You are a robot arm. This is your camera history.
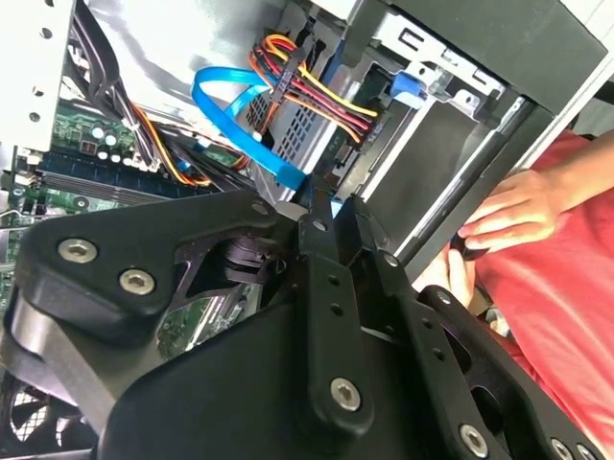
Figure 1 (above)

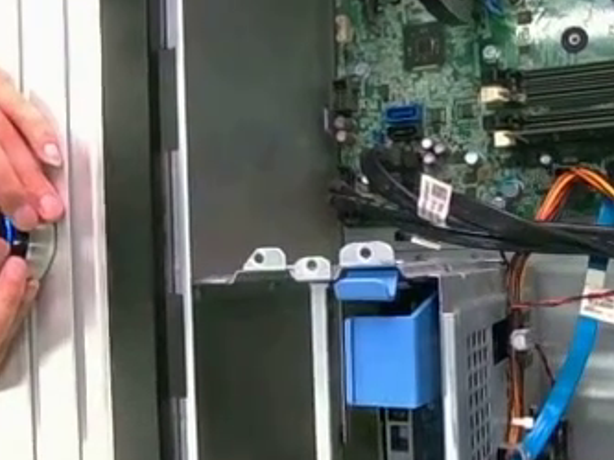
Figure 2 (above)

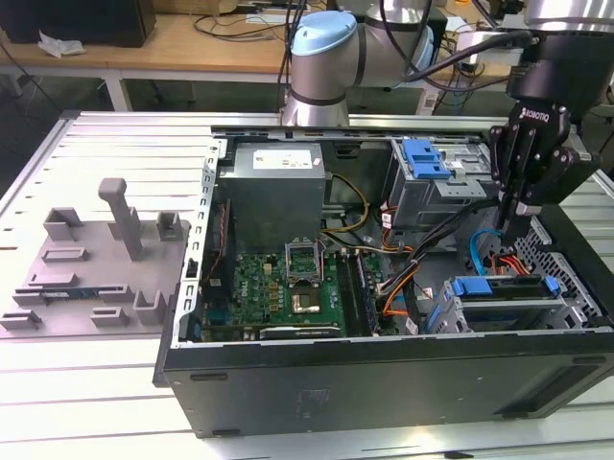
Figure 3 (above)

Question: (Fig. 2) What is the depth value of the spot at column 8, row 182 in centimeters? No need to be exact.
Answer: 46

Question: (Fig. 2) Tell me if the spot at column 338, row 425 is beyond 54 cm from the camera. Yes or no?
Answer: No.

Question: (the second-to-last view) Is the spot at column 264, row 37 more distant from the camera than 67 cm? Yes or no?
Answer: No.

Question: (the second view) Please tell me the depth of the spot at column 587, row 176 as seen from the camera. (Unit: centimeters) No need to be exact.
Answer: 28

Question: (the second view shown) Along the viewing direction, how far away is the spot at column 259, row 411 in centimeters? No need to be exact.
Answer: 30

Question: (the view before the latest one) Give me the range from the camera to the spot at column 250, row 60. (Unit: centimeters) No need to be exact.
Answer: 29

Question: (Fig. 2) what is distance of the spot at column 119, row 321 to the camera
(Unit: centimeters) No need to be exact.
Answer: 24

